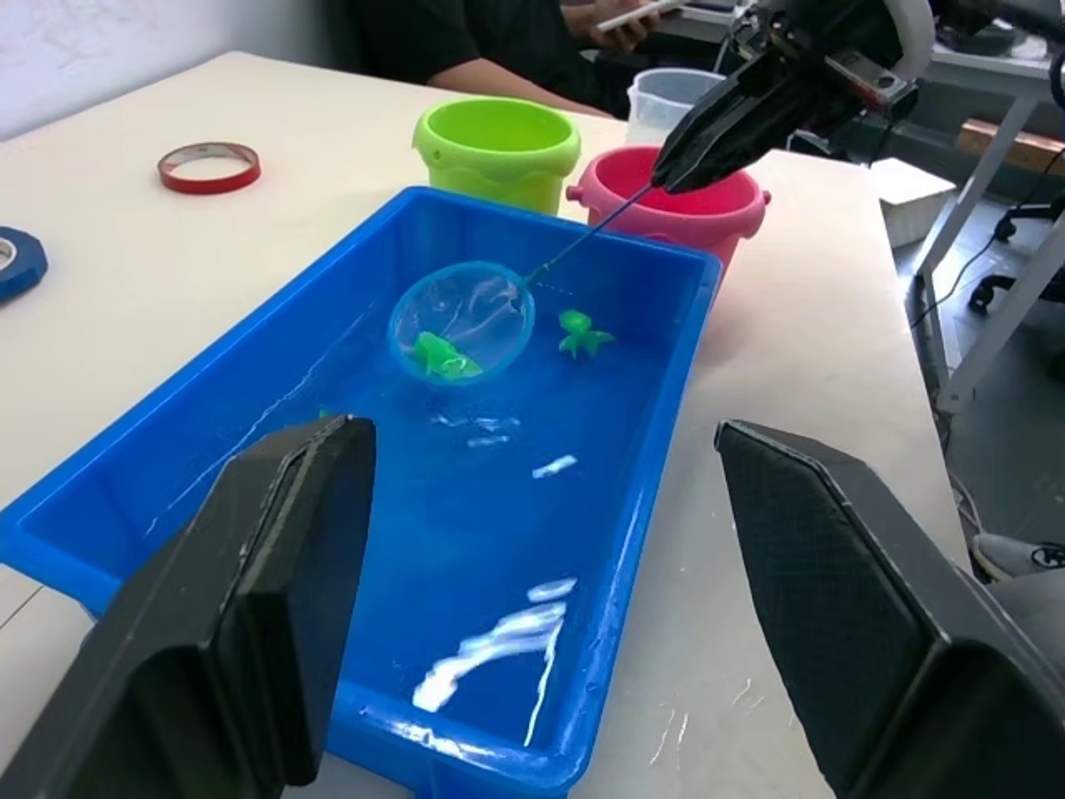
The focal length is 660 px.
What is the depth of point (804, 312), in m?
0.47
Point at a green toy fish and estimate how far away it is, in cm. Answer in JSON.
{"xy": [586, 340], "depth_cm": 38.7}
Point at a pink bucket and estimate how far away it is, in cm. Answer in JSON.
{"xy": [711, 217], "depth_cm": 35.7}
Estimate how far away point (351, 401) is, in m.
0.34
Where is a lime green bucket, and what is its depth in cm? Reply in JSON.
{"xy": [508, 133], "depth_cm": 48.4}
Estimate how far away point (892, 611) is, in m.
0.06
